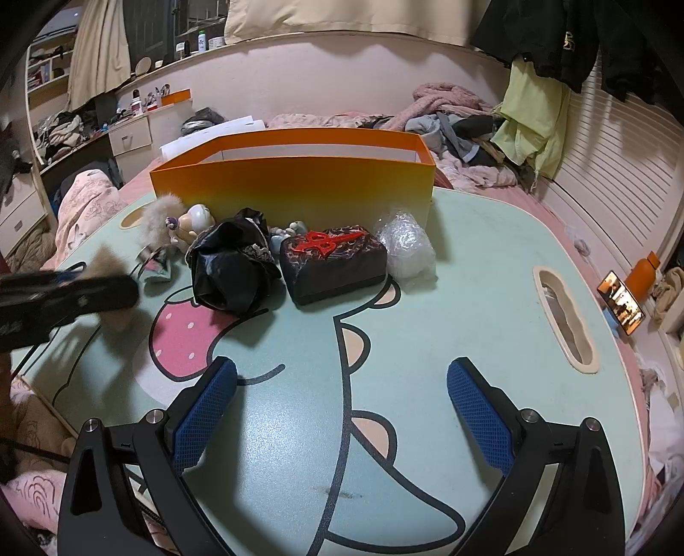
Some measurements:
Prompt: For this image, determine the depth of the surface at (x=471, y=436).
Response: 0.088 m

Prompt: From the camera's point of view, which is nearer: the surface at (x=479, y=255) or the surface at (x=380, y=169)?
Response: the surface at (x=380, y=169)

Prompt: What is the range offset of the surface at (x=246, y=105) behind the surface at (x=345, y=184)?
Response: 0.959 m

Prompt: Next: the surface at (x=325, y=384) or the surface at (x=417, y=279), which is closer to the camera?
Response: the surface at (x=325, y=384)

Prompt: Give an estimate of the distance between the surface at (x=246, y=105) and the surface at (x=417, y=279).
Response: 1.474 m

